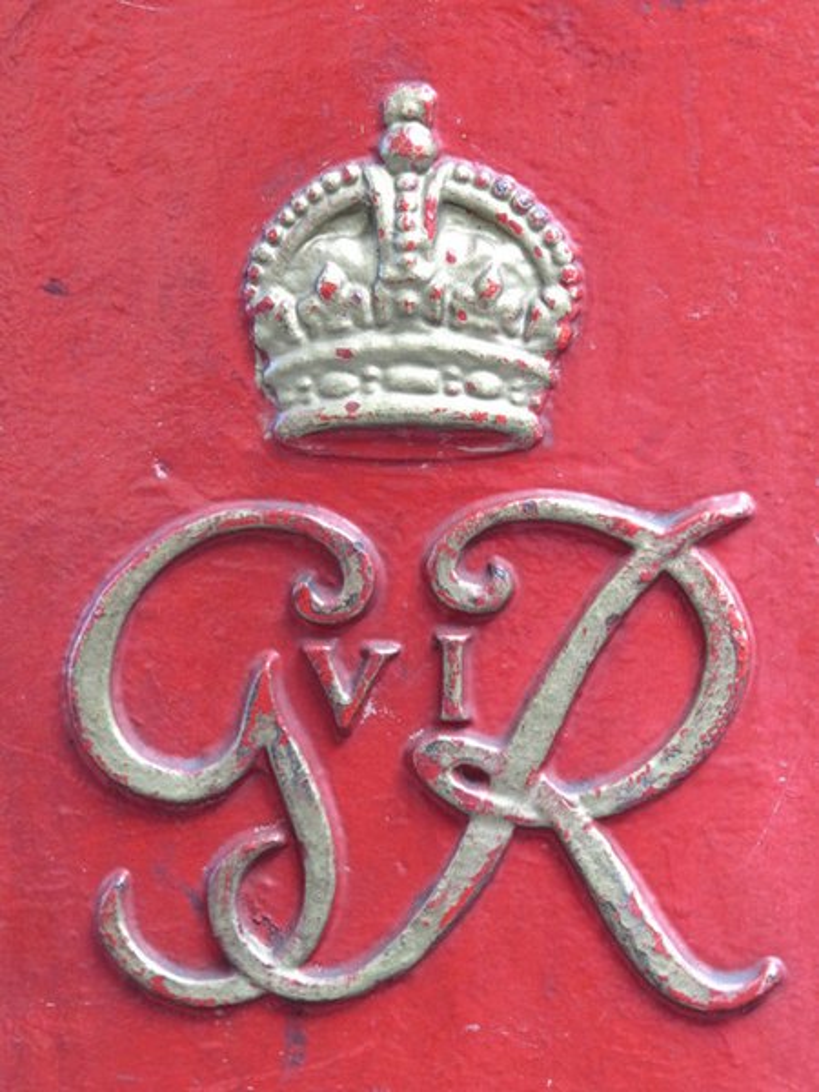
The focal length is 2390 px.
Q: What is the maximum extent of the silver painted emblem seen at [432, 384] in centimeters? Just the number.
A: 24.1
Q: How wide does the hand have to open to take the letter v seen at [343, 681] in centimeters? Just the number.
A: 2.5
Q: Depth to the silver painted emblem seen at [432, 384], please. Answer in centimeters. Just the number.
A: 65.1
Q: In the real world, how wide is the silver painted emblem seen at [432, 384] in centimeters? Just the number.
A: 17.1
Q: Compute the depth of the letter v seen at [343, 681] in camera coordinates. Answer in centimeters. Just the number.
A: 66.3
